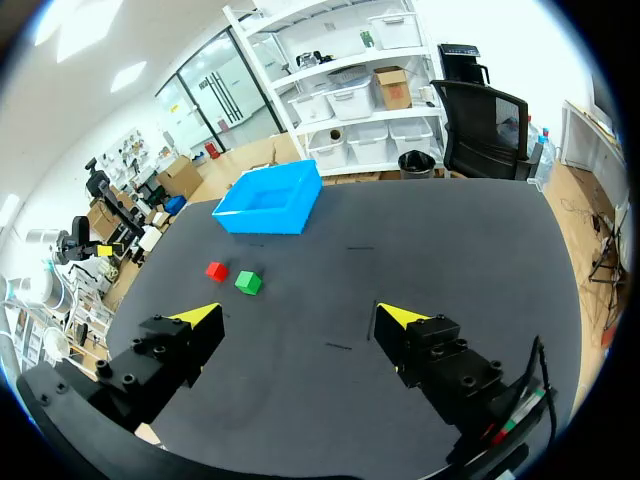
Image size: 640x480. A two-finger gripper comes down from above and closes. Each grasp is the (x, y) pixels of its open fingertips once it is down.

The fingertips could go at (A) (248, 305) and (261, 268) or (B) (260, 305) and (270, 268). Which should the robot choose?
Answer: A

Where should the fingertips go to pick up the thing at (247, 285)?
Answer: [[247, 302], [258, 270]]

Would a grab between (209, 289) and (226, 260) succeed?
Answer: Yes

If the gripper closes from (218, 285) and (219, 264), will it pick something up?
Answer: Yes

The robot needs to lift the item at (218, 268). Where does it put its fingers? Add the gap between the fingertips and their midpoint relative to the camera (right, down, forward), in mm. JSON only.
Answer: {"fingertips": [[211, 283], [227, 263]], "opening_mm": 58, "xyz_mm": [-188, 85, 418]}

